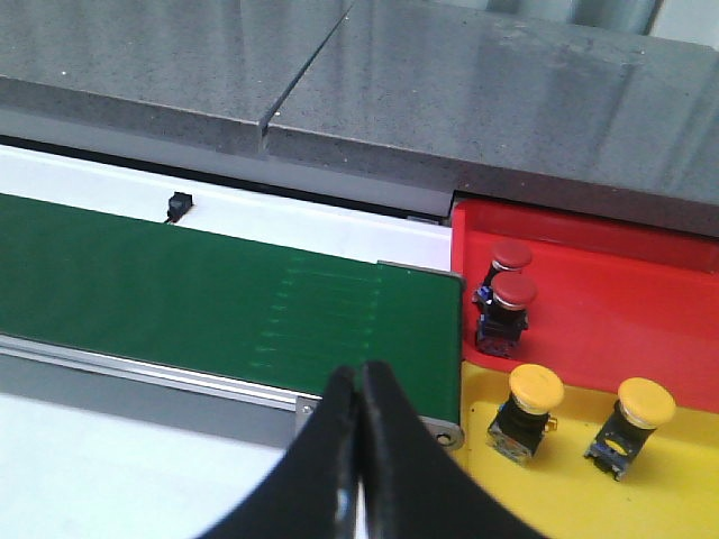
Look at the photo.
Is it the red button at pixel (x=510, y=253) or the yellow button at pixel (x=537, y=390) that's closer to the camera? the yellow button
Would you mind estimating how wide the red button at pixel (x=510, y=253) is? about 3.6 centimetres
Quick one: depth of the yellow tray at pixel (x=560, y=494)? about 40.5 centimetres
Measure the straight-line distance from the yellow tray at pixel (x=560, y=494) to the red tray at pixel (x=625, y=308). about 24.2 centimetres
